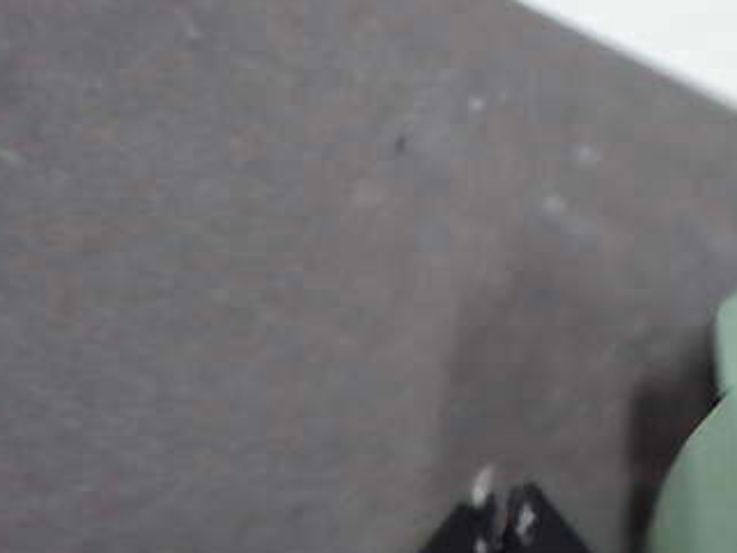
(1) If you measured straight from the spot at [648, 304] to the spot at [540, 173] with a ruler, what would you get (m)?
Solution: They're about 0.095m apart.
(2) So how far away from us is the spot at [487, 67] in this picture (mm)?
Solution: 576mm, roughly.
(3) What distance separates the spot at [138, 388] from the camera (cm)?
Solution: It's 29.9cm away.
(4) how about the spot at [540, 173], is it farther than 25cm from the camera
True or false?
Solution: true
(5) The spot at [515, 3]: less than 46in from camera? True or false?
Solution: true
